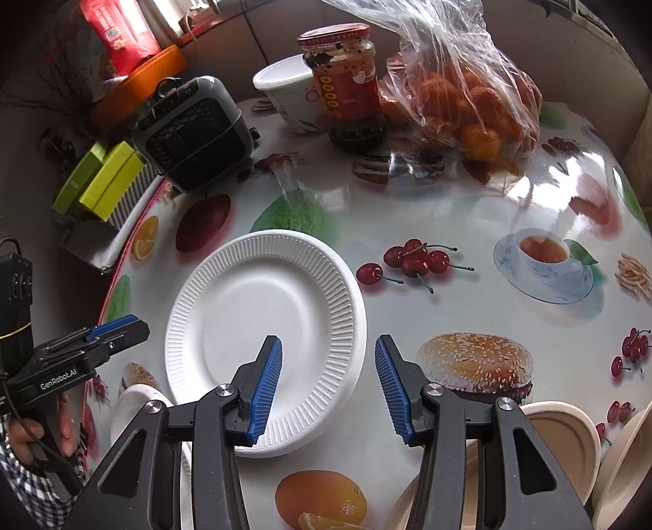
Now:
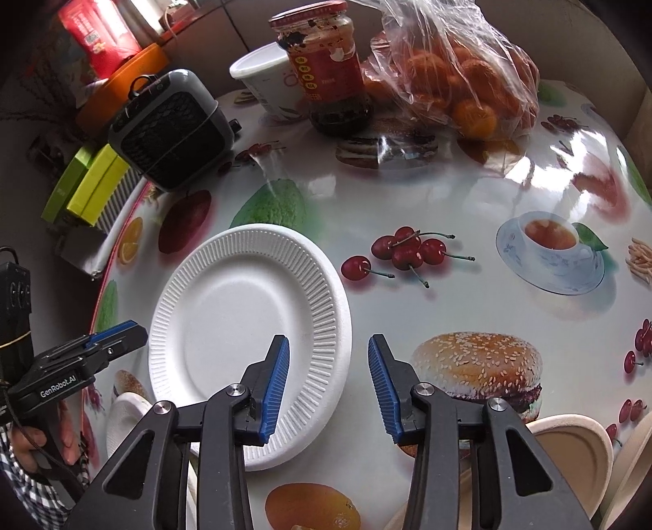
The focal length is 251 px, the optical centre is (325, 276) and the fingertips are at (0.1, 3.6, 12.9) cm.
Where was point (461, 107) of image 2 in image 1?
[468, 131]
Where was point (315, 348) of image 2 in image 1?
[332, 342]
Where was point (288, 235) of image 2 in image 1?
[309, 242]
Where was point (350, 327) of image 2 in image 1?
[365, 325]
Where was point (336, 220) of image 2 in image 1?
[350, 230]
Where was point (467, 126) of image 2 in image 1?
[472, 149]
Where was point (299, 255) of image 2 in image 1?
[320, 260]
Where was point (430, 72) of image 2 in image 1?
[441, 97]
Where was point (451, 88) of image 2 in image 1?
[460, 113]
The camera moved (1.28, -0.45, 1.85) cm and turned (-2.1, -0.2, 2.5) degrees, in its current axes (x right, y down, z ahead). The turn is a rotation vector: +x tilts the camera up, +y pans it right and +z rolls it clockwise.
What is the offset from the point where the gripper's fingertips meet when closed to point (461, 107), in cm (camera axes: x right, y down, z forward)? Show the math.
Same point in image 1: (468, 131)
Lens distortion: too large to triangulate
Depth by eye ≈ 15.4 cm
Right of the camera ≈ 11.6 cm
Down from the camera ≈ -14.5 cm
Offset = (right, down, depth) - fingertips = (11.6, -14.5, 15.4) - (0.1, 3.6, 12.9) = (11.5, -18.1, 2.5) cm
Between the fingers? no
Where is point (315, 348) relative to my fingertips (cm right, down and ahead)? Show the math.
Same point in image 1: (332, 342)
Lens distortion: too large to triangulate
Depth by eye ≈ 13.8 cm
Right of the camera = (x - centre x) * depth / focal length = (315 - 325) * 13.8 / 251 = -0.5 cm
Down from the camera = (y - centre y) * depth / focal length = (348 - 276) * 13.8 / 251 = 4.0 cm
Offset = (right, down, depth) - fingertips = (-0.5, 4.0, 13.8) - (0.1, 3.6, 12.9) = (-0.6, 0.4, 0.9) cm
Between the fingers? maybe
